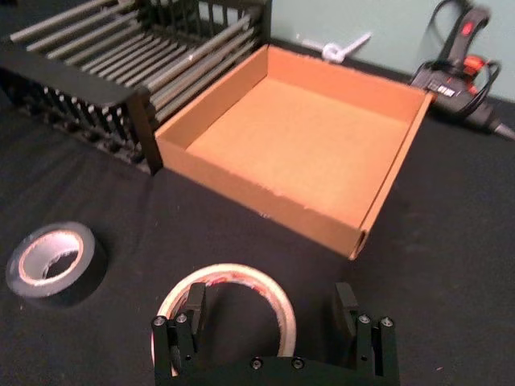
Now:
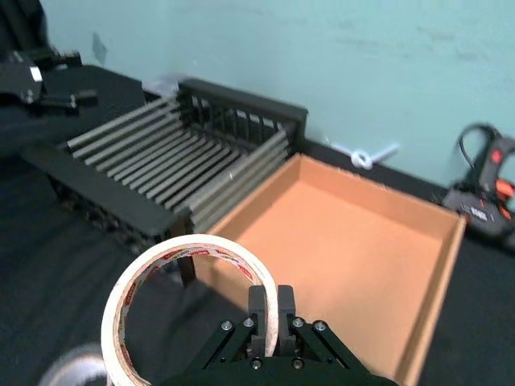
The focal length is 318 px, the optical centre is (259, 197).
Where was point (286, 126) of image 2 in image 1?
[250, 12]
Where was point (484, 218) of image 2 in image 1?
[450, 94]
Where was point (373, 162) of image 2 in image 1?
[345, 56]
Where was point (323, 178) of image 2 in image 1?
[291, 69]
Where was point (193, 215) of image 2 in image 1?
[152, 97]
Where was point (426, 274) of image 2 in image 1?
[392, 152]
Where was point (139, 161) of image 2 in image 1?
[98, 65]
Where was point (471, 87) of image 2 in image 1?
out of view
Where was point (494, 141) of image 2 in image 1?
[467, 14]
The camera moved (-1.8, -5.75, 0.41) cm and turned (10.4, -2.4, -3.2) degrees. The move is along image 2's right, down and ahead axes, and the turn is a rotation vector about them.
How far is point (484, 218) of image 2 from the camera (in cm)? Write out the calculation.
Same point in image 1: (450, 94)
Lens distortion: small
Without the rotation = (450, 94) rotated by (-10.4, 2.4, 3.2) degrees = (465, 164)
Disparity in y = 164 - 218 = -54 px
Pixels from centre = 164 - 197 = -33 px
Depth = (focal length × move down - pixels from centre × move ahead) / disparity = (318 × (-5.75) - (-33) × 0.41) / (-54) = (-1828.5 - (-13.53)) / (-54) = -1814.97 / (-54) = 33.6 cm
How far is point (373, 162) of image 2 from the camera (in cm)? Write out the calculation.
Same point in image 1: (345, 56)
Lens distortion: small
Without the rotation = (345, 56) rotated by (-10.4, 2.4, 3.2) degrees = (360, 124)
Disparity in y = 124 - 162 = -38 px
Pixels from centre = 124 - 197 = -73 px
Depth = (focal length × move down - pixels from centre × move ahead) / disparity = (318 × (-5.75) - (-73) × 0.41) / (-38) = (-1828.5 - (-29.93)) / (-38) = -1798.57 / (-38) = 47.3 cm
